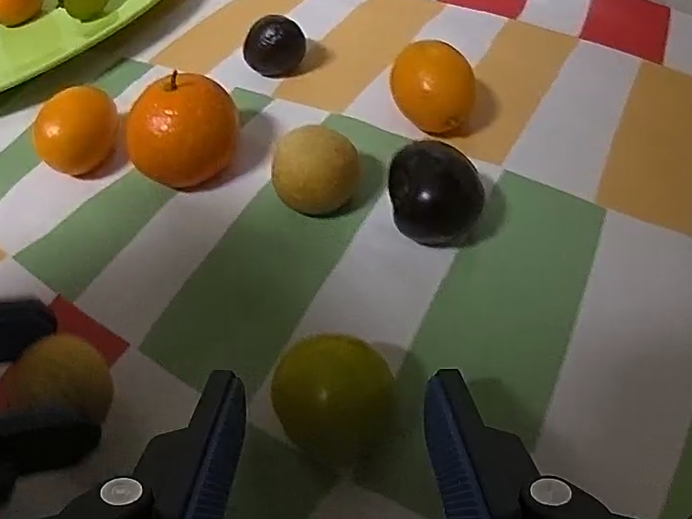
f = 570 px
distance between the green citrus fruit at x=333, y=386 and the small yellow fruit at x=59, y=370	62 millimetres
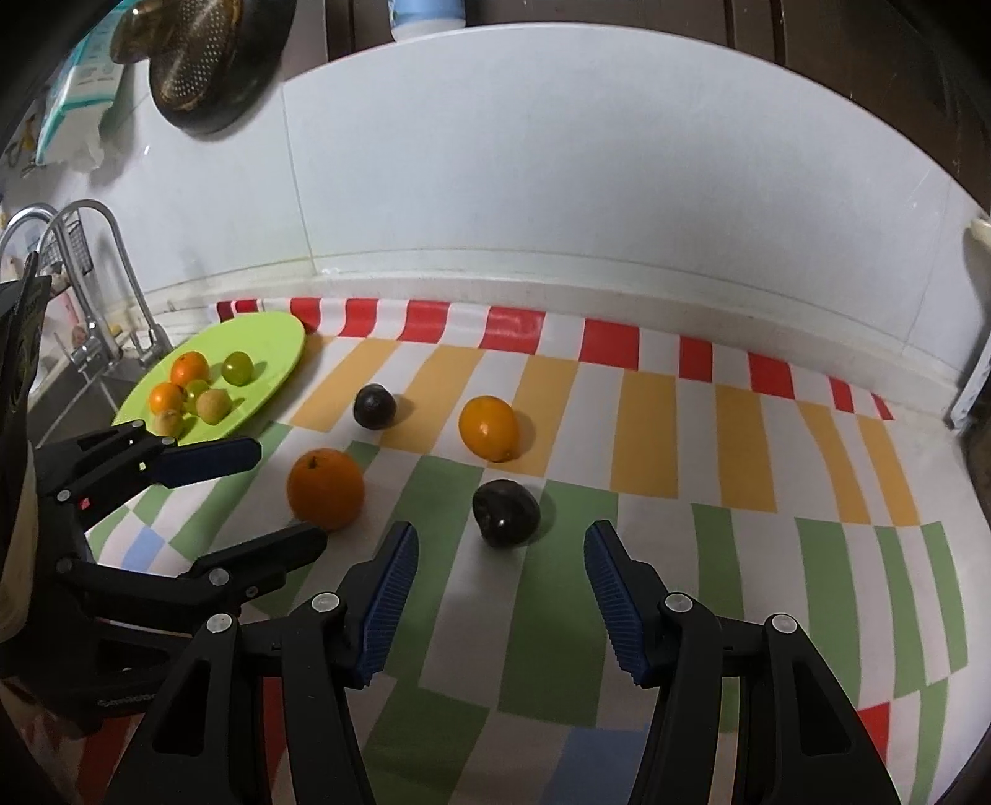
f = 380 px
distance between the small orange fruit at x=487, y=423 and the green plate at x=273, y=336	239 millimetres
